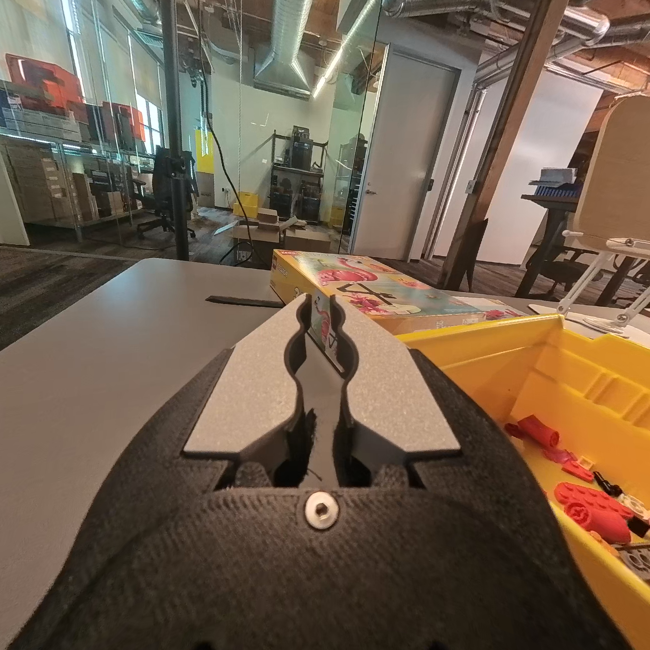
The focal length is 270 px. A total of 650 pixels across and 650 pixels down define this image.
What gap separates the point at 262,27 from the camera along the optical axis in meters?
4.160

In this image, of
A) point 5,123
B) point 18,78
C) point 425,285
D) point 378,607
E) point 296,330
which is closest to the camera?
point 378,607

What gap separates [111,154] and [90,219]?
3.194ft

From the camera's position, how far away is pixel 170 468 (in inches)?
2.37

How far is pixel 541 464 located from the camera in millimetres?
212

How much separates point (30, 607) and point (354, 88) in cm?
452.8

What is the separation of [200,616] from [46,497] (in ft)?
0.554

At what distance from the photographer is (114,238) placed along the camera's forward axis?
303.9 cm

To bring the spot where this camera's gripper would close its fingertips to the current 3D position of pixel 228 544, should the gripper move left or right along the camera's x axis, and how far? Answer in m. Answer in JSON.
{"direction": "left", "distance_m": 0.016}

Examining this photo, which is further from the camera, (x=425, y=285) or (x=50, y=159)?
(x=50, y=159)

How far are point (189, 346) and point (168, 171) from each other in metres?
0.450

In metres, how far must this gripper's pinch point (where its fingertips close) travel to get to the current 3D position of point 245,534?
0.118

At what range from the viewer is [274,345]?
97mm

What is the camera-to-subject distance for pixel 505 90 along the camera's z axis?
2.480m

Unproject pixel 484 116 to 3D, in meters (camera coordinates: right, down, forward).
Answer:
(2.324, -3.045, 3.979)

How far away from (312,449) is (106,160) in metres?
4.454

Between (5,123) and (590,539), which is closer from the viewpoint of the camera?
(590,539)

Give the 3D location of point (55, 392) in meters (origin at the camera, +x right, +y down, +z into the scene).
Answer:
(-0.198, 0.050, 0.200)

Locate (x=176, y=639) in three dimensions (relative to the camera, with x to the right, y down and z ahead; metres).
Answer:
(-0.020, 0.043, 0.037)

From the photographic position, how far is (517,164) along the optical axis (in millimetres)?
4496

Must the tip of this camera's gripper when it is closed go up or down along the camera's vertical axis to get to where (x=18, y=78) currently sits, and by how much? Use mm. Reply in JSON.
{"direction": "up", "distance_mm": 2174}

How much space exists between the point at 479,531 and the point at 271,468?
0.048 meters

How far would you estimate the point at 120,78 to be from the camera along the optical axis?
13.547ft

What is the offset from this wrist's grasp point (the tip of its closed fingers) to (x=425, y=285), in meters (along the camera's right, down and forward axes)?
(0.145, -0.042, 0.243)

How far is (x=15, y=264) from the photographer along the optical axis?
80.54 inches

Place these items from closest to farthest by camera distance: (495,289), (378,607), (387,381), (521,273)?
(378,607) < (387,381) < (495,289) < (521,273)

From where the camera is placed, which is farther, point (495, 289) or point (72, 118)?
point (495, 289)
